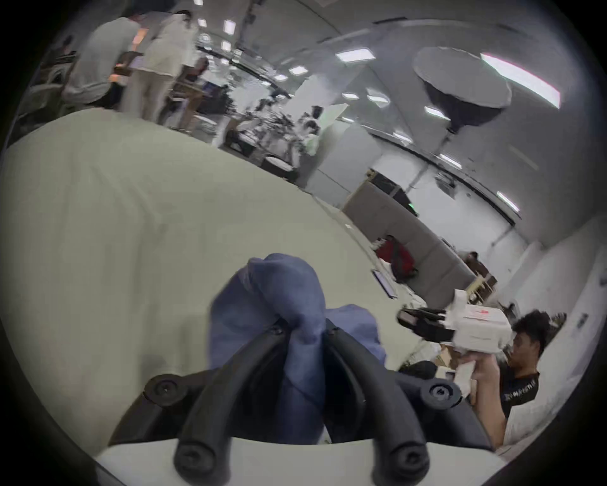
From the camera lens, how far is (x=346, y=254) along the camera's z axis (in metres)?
0.719

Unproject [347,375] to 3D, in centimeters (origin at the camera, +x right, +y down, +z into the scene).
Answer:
(1.8, 5.4, 6.0)

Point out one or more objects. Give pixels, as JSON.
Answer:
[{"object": "blue cloth", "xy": [279, 288]}]

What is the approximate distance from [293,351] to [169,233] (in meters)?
0.293

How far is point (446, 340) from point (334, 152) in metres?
3.407

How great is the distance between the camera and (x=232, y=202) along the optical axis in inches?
18.86

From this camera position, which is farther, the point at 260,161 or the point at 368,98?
the point at 368,98

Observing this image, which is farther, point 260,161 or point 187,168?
point 260,161

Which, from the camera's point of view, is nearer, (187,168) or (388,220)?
(187,168)

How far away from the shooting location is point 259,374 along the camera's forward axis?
0.062 metres

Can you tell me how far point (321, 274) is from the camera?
0.472 metres

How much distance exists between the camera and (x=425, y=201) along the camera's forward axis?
5746 millimetres

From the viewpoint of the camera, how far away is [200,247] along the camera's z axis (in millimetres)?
283

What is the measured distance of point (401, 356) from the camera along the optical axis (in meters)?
0.383

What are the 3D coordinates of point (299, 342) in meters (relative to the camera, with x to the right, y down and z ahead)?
(-0.002, 0.051, 0.084)

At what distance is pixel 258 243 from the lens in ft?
1.336

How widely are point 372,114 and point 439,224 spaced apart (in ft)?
16.819

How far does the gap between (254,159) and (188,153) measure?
3144 mm
